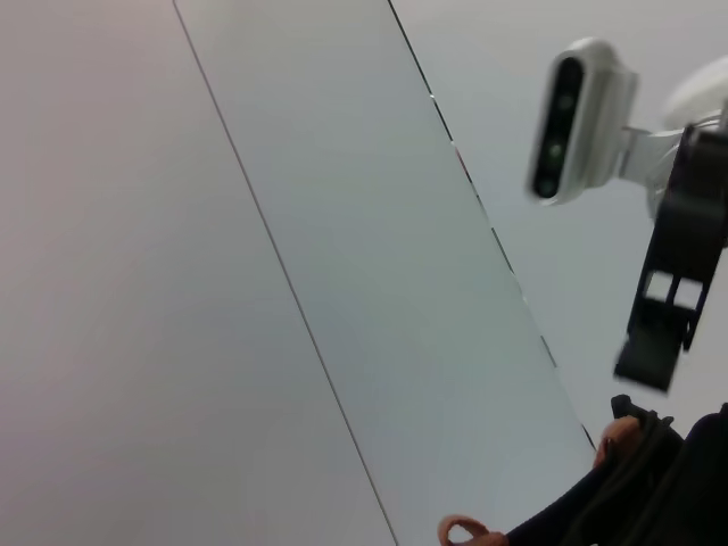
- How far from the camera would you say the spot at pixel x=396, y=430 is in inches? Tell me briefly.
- 26.9 inches.
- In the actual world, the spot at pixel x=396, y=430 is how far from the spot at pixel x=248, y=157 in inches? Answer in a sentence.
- It comes to 11.9 inches.
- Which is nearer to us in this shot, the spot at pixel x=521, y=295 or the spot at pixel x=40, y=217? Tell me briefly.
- The spot at pixel x=40, y=217, it seems.
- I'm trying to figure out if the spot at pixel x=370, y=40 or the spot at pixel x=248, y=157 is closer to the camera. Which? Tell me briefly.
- Looks like the spot at pixel x=248, y=157.
